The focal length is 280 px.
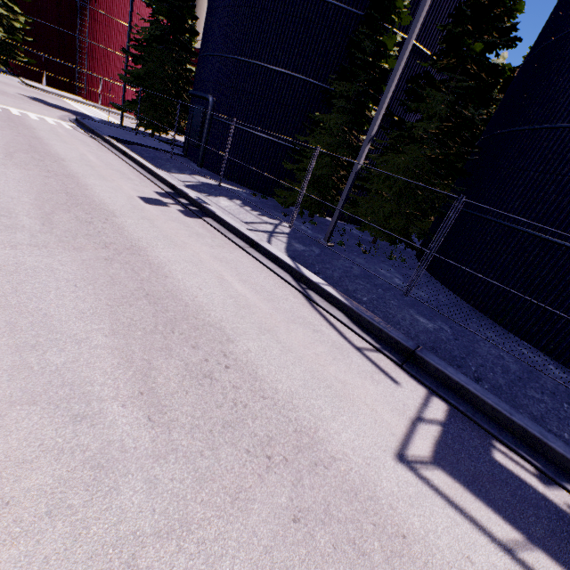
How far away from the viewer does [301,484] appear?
9.25ft

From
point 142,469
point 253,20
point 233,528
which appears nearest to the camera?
point 233,528

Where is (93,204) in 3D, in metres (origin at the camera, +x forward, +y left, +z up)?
(7.28, 4.90, 2.06)

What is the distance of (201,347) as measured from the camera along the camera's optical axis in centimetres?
403

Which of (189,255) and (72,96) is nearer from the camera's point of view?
(189,255)

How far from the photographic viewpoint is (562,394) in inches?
250

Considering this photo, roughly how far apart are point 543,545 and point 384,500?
190 cm

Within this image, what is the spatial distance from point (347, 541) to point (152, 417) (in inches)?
84.6

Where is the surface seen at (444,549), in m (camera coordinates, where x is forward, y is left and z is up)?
(2.73, -1.53, -2.53)

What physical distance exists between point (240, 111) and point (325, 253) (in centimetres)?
1100

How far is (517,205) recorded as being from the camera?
953 centimetres

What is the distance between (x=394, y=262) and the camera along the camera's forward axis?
41.2 feet

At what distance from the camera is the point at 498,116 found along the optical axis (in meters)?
12.3

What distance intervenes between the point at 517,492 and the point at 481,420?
107 centimetres

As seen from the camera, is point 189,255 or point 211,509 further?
point 189,255

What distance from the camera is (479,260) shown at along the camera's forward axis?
10.4 m

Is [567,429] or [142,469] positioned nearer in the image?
[142,469]

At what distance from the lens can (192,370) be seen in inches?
143

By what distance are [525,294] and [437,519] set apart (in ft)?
28.3

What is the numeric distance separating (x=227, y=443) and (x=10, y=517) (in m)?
1.62

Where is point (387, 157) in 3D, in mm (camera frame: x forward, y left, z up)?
(12758, -4605, 5721)

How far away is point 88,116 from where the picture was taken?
2292cm

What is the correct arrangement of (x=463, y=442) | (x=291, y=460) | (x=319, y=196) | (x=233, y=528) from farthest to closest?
1. (x=319, y=196)
2. (x=463, y=442)
3. (x=291, y=460)
4. (x=233, y=528)
